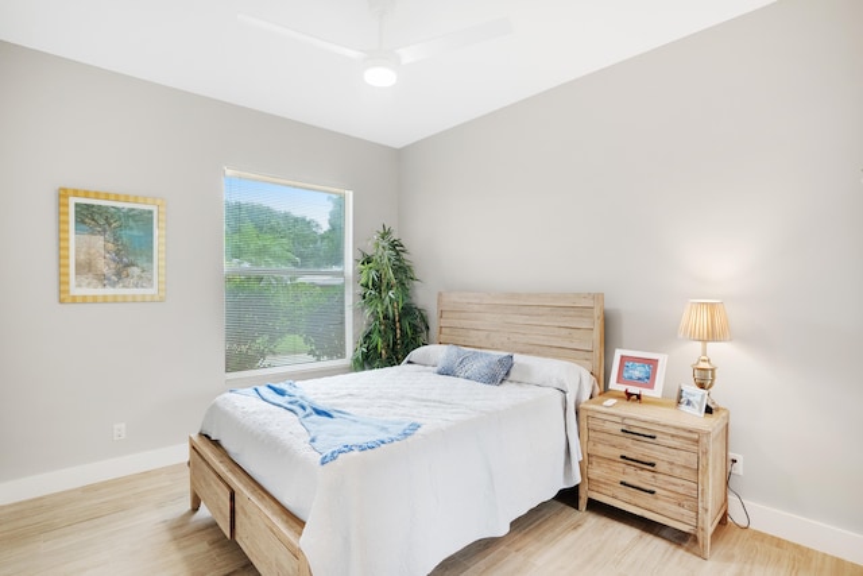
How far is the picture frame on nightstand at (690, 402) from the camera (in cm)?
244.5
